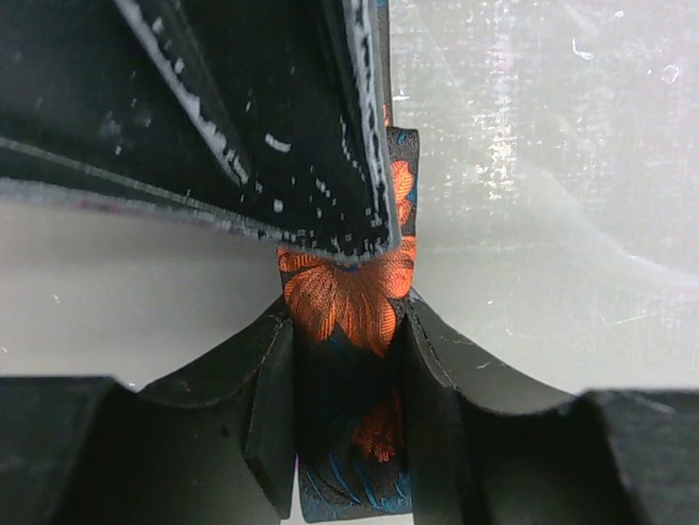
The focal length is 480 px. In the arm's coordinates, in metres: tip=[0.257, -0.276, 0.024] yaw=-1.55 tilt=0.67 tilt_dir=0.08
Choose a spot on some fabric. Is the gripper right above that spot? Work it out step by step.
Fabric: at (345, 307)
Going straight down, the gripper lands at: (350, 297)
Error right in the image: about 0.002 m
Error up in the image: about 0.012 m, ignoring height (the point only appears below the landing spot because of the viewpoint)
Image right, in the arm's axes = (cos(yaw), sin(yaw)) = (cos(-1.55), sin(-1.55)) = (0.021, -1.000)
Image up, in the arm's axes = (-sin(yaw), cos(yaw)) = (1.000, 0.021)
Move = error right * image right + error up * image up = 0.002 * (0.021, -1.000) + 0.012 * (1.000, 0.021) = (0.012, -0.002) m
Target = tip + move = (0.257, -0.276) + (0.012, -0.002) = (0.269, -0.278) m
Distance to move = sqrt(0.012^2 + (-0.002)^2) = 0.012 m
Lined up (within 0.02 m)? 0.012 < 0.02, so yes
